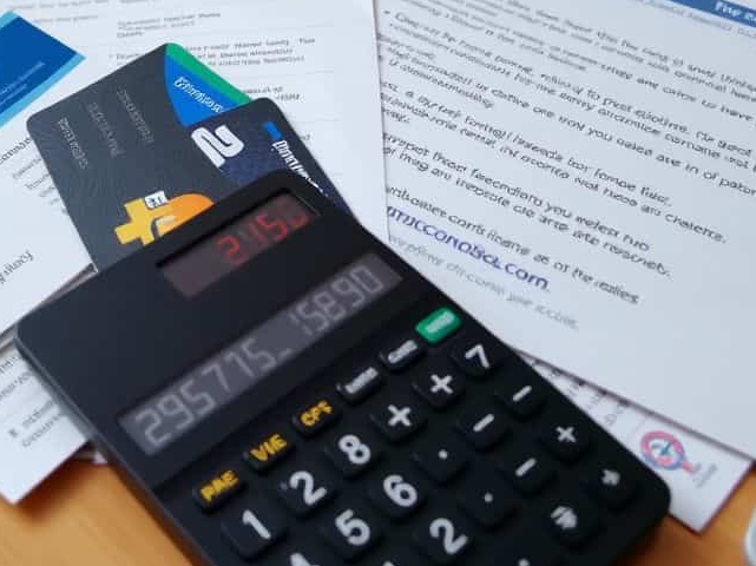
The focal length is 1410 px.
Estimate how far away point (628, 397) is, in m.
0.350
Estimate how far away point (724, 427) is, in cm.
34.4
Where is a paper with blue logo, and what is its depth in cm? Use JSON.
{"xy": [653, 177], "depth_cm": 39.8}
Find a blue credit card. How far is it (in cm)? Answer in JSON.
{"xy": [159, 150], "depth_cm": 39.4}
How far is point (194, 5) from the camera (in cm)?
44.9
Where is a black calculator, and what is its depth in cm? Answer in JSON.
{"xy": [329, 407], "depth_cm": 33.4}
